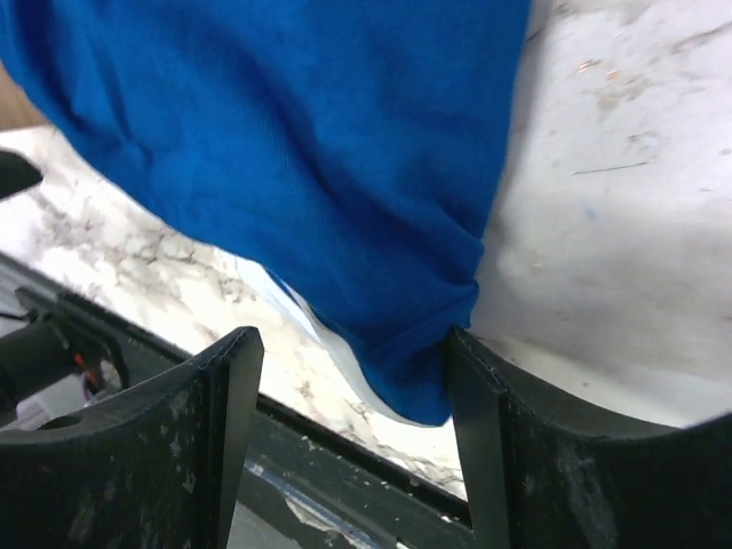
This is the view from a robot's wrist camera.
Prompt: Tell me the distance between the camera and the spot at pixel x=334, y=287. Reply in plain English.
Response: The spot at pixel x=334, y=287 has a depth from the camera of 13.3cm.

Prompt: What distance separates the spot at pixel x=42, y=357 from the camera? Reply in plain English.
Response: Relative to the camera, the spot at pixel x=42, y=357 sits at a depth of 40.8cm.

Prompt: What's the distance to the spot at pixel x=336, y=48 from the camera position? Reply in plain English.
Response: The estimated depth of the spot at pixel x=336, y=48 from the camera is 10.7cm.

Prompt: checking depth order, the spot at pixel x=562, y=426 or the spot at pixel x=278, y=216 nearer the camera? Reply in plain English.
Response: When the spot at pixel x=562, y=426 and the spot at pixel x=278, y=216 are compared by distance to the camera, the closer is the spot at pixel x=562, y=426.

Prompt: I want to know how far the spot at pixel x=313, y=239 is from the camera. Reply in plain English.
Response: The range from the camera to the spot at pixel x=313, y=239 is 12.7cm.

